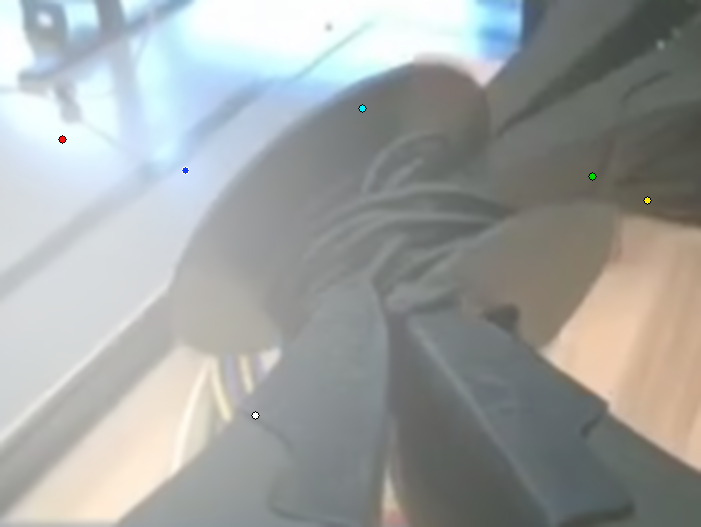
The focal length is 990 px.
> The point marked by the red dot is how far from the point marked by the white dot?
259.2 centimetres
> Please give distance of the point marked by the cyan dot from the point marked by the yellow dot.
7.6 centimetres
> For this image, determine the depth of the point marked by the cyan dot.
15.6 centimetres
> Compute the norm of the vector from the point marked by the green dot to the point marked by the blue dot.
223.2 centimetres
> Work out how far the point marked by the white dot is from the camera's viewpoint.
7.4 centimetres
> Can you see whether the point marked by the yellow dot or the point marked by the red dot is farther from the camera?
the point marked by the red dot
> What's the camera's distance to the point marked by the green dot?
18.7 centimetres
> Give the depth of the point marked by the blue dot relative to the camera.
236.4 centimetres
